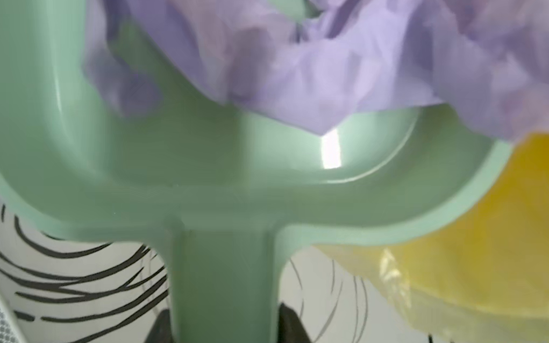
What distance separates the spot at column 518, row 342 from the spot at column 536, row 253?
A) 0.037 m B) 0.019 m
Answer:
B)
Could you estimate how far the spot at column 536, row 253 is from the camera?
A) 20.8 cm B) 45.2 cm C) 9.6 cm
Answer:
C)
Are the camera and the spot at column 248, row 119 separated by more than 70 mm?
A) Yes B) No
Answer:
A)
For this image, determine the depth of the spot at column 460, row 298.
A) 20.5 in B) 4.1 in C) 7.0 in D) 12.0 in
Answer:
B)
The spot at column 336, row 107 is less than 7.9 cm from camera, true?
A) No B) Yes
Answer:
A)
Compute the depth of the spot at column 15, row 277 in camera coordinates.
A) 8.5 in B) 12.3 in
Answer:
B)
